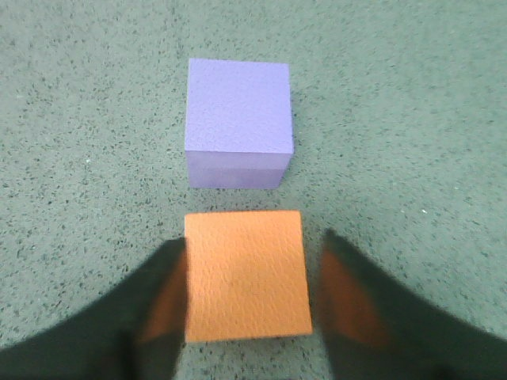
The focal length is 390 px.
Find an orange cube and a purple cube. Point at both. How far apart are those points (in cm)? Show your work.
Orange cube: at (247, 271), depth ≈ 18.0 cm
Purple cube: at (238, 132), depth ≈ 20.6 cm
Difference in the image plane ≈ 6.7 cm
Depth difference = 20.6 - 18.0 = 2.6 cm
Total distance = √(difference in the image plane² + depth difference²) = √(6.7² + 2.6²) = 7.2 cm
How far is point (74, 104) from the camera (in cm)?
26.8
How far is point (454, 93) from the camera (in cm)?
30.4
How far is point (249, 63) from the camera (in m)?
0.22
